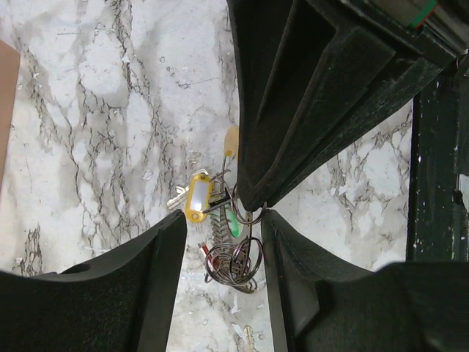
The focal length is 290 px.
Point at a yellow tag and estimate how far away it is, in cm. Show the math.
Position in the image: (231, 138)
Edge pixels: (231, 127), (231, 155)
Span in the image = 155 - 127 = 28 px
True span ≈ 2.9 cm
Depth = focal length × true span / span in the image = 290 × 2.9 / 28 = 30.0 cm
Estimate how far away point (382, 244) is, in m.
0.30
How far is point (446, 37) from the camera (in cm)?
8.4
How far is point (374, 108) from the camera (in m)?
0.10
